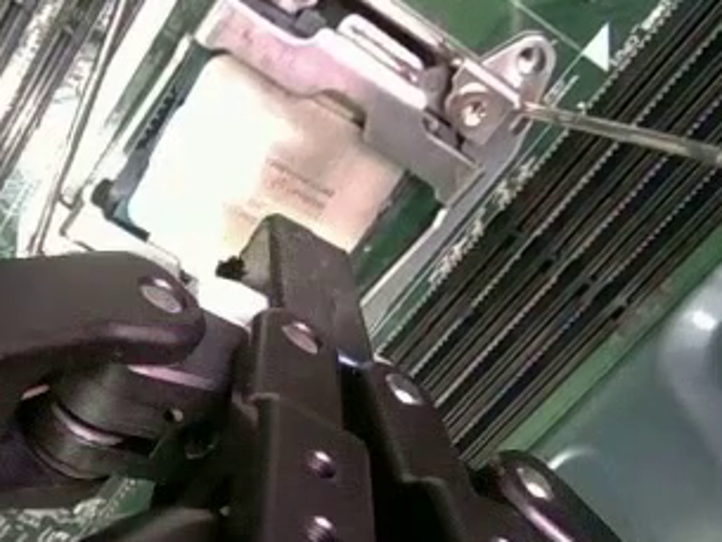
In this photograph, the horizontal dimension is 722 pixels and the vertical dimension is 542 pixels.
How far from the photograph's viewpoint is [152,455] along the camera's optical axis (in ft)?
0.371

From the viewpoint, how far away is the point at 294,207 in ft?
0.612

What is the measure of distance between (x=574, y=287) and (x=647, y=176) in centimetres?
2.7

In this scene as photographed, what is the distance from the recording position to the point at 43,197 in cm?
18.4

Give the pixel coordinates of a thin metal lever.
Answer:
[673, 145]

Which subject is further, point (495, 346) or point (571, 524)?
point (495, 346)

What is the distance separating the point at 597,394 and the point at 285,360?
0.125m

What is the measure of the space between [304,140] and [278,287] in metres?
0.047

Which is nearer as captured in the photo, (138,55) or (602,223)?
(138,55)

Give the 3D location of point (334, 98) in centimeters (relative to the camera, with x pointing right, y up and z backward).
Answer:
(-0.5, 3.1, -17.5)

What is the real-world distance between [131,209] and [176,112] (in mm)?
22

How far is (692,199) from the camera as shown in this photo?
20.4cm

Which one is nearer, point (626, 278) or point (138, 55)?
point (138, 55)

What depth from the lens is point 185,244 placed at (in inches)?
7.38

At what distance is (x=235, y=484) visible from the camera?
0.092 m

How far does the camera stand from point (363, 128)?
0.589ft

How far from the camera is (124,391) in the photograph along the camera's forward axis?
10.7 centimetres

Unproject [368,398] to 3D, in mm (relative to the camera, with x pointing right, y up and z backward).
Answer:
(1, -17, -125)
